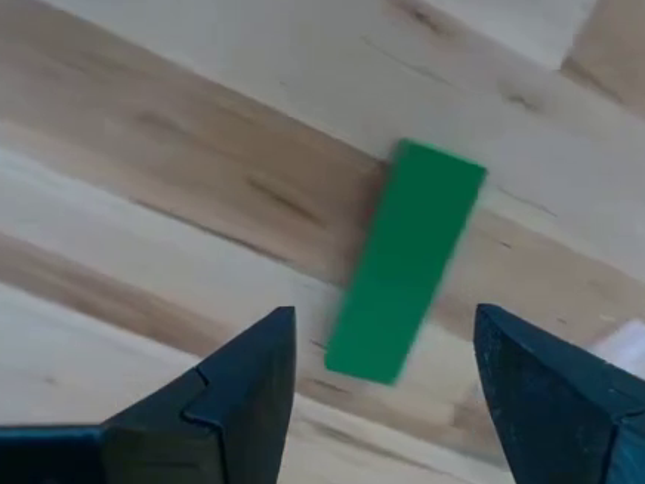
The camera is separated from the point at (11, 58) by 5.6 inches.
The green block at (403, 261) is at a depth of 5.8 inches.
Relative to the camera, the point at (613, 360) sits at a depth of 6.7 inches.
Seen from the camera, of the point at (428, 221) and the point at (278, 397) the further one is the point at (428, 221).
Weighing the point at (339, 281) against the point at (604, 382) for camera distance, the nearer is the point at (604, 382).
